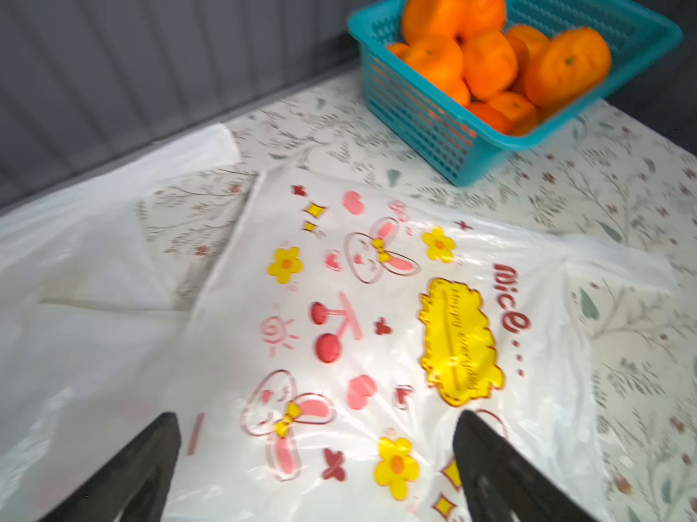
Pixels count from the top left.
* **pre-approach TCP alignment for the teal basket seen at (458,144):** 16.1 cm right; 4.9 cm up.
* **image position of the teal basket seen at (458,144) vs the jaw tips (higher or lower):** Higher.
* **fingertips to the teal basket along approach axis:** 28.4 cm.
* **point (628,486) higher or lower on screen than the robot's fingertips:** Lower.
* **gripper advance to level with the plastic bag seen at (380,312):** 15.9 cm.
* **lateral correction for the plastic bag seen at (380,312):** Right.
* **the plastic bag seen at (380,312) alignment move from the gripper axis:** 6.1 cm right; 7.5 cm down.
